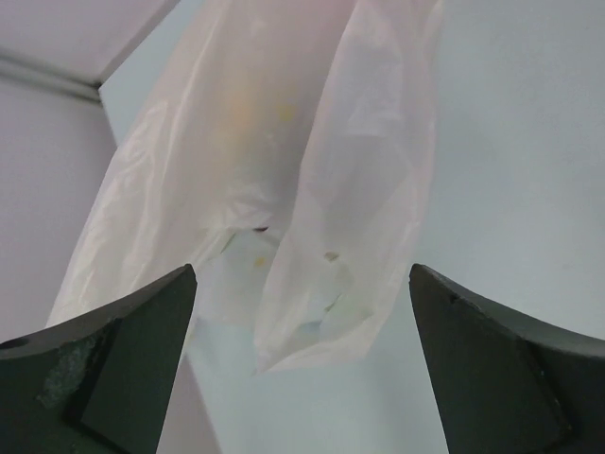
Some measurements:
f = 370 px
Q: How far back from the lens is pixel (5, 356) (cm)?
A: 5.8 centimeters.
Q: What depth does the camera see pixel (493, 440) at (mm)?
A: 85 millimeters.
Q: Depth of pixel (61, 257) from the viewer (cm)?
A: 43.9 centimeters.
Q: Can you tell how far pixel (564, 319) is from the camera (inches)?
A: 10.8 inches.
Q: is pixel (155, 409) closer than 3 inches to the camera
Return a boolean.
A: False
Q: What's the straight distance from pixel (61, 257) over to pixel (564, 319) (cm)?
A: 51.7 centimeters.
